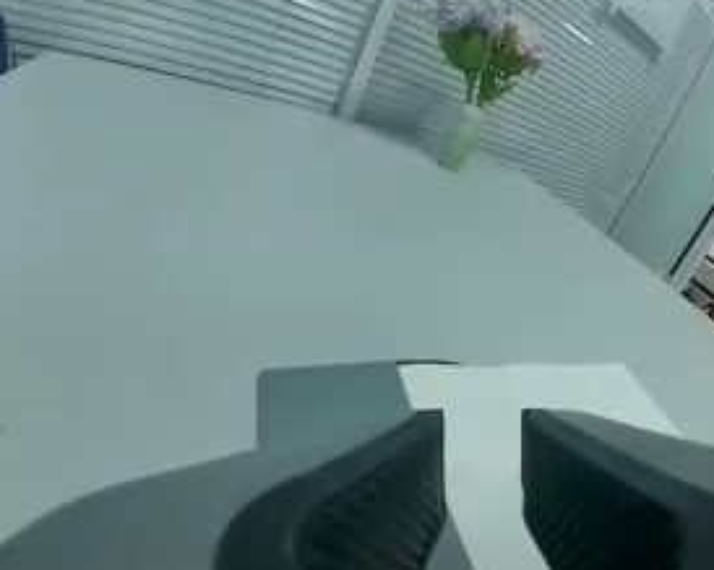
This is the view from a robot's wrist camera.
Report the depth difference of the spot at pixel (712, 170) with respect to the spot at pixel (697, 37).
Answer:
54.1 cm
Which one is more in the foreground, the white page at (532, 391) or the spot at pixel (613, 84)?
Answer:
the white page at (532, 391)
Distance of the spot at pixel (235, 232) from camera < 70 cm?
Answer:
yep
which is nearer, the spot at pixel (506, 365) or the spot at pixel (681, 102)
Answer:
the spot at pixel (506, 365)
